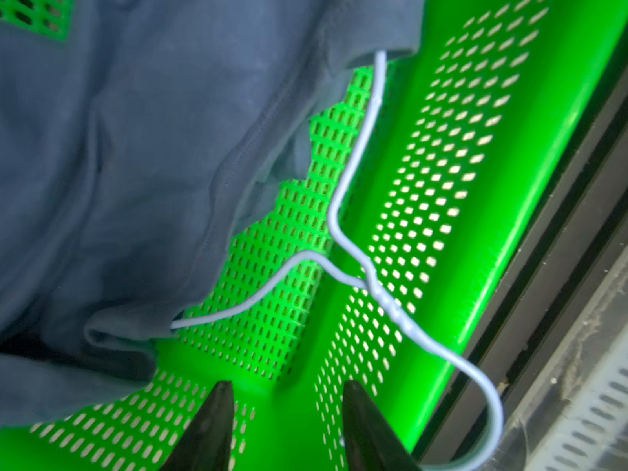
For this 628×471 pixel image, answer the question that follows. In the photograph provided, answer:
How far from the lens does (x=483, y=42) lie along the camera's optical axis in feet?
0.421

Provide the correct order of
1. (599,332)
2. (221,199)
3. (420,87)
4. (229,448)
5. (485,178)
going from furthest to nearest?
1. (599,332)
2. (420,87)
3. (221,199)
4. (485,178)
5. (229,448)

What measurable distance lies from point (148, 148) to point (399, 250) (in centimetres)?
13.7

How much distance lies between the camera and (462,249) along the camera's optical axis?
110mm

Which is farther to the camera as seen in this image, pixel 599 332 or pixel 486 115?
pixel 599 332

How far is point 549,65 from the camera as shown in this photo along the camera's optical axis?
0.098 m

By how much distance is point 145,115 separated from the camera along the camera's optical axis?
0.395 feet

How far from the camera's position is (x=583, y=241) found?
0.205m

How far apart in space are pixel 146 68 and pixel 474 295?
16.6 cm

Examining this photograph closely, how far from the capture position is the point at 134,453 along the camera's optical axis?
15.1 cm

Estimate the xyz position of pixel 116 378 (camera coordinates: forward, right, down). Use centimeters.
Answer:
(14.4, -11.8, 8.0)

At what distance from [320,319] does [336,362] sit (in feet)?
0.110

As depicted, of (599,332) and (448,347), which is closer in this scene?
(448,347)

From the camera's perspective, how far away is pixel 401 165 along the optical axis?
0.533 ft

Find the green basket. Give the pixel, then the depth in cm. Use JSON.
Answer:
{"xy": [424, 204], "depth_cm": 13.8}

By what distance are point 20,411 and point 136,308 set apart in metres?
0.068

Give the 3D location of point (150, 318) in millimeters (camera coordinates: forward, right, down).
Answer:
(141, -94, 45)

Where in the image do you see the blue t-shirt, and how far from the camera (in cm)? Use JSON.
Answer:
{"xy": [77, 184], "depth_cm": 12.4}

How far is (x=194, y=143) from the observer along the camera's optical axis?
0.408ft
